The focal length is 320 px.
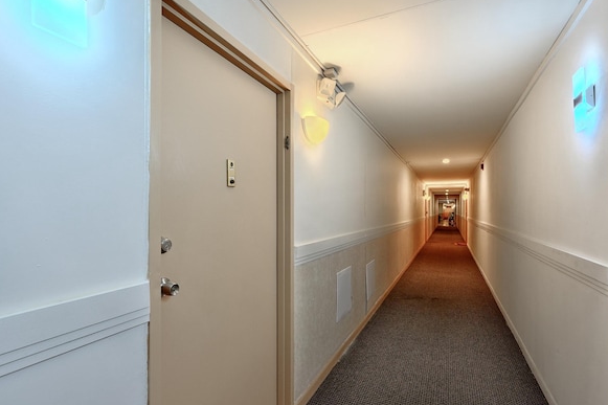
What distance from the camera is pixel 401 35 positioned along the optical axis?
1.97 meters

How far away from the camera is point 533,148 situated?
2644mm

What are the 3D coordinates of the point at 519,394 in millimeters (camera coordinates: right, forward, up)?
(1479, 2182, -1316)

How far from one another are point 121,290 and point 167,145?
522mm

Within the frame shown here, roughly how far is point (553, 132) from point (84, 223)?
2.61 meters

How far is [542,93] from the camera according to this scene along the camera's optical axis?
7.75ft

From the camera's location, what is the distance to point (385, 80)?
8.66 ft

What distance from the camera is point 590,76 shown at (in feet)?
5.15

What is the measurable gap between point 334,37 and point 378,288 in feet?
10.2

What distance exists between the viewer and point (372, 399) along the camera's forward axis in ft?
6.95

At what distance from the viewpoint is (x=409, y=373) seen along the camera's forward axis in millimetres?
2451

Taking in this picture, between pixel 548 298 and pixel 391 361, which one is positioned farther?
pixel 391 361

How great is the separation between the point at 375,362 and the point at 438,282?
10.9 ft

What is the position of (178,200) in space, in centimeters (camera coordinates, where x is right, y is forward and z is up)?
(-48, 121, 1)

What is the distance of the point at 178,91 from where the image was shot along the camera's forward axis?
4.00ft

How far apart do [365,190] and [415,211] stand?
5.73 m

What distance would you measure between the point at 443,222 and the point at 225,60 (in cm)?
2656

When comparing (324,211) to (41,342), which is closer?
(41,342)

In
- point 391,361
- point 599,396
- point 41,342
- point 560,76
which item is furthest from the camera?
point 391,361

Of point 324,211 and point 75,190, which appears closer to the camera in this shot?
point 75,190

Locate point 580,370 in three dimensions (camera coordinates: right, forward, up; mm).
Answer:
(1434, 1657, -876)

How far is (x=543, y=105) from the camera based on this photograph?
2.33 m

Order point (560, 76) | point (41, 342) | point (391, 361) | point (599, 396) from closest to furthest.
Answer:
point (41, 342), point (599, 396), point (560, 76), point (391, 361)
